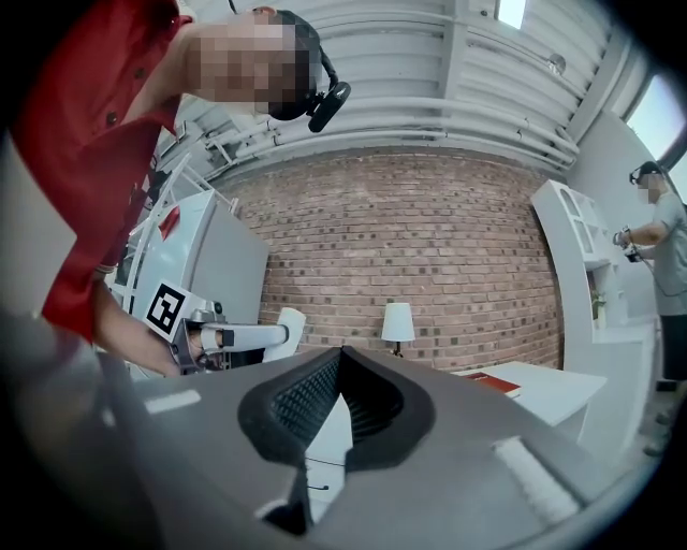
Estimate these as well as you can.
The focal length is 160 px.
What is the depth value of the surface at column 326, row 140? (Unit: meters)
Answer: Around 1.191 meters.
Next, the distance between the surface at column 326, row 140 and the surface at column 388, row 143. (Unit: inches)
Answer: ~23.3 inches
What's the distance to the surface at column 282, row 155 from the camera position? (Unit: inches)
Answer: Roughly 59.0 inches.
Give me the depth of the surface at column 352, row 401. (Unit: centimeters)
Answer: Close to 8.8 centimeters.
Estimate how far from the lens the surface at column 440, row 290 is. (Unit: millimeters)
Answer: It's 868 millimeters away.
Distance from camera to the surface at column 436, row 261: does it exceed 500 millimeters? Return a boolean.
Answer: true
